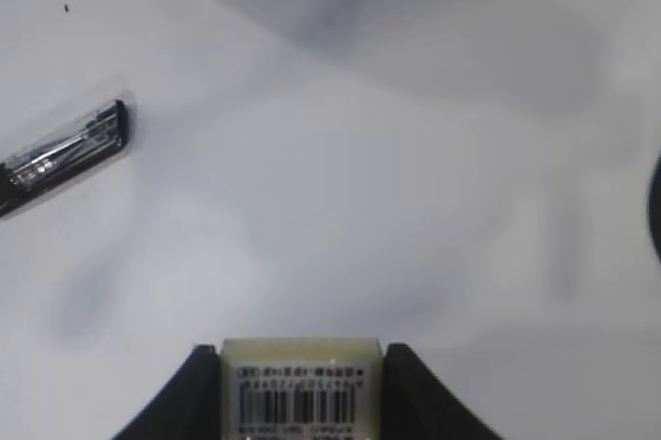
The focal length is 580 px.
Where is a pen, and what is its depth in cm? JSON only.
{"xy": [30, 173], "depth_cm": 17.2}
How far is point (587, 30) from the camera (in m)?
0.190
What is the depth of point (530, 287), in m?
0.199
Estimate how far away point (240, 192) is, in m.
0.186
